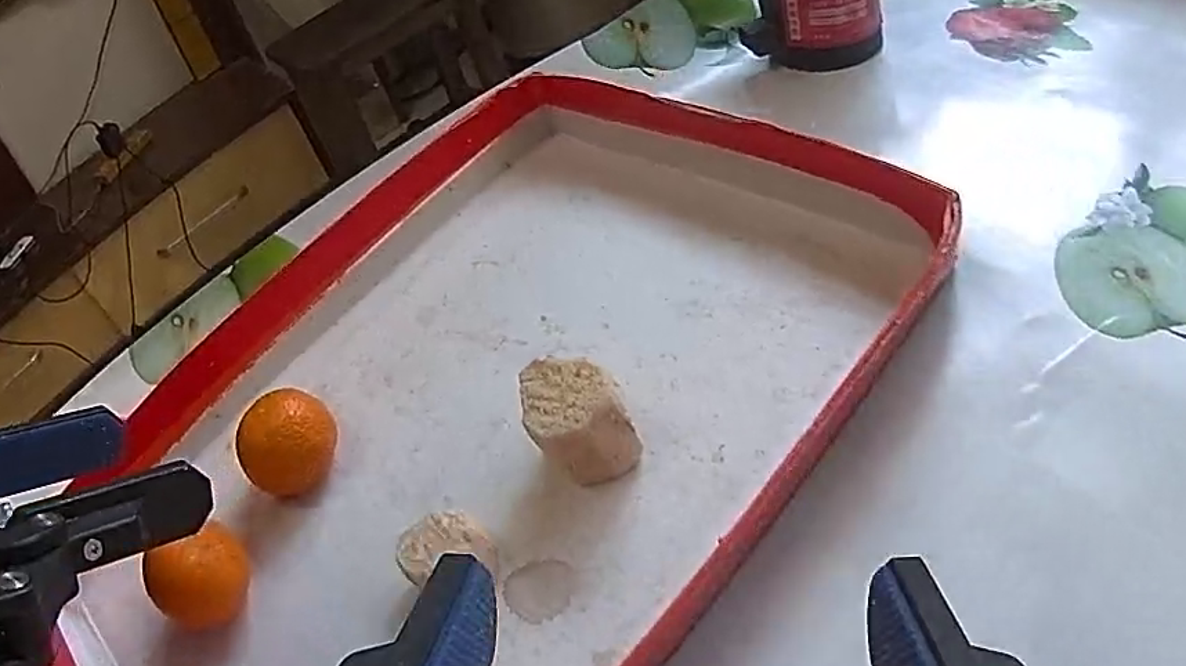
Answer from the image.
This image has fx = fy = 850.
The estimated length of the tan chunk at (572, 404) is 3.7 centimetres.
The width of the tan chunk at (572, 404) is 2.6 centimetres.
The tan chunk at (572, 404) has a depth from the camera of 22.9 centimetres.
As the crow flies, the tan chunk at (572, 404) to the tray at (741, 267) is 9.2 centimetres.
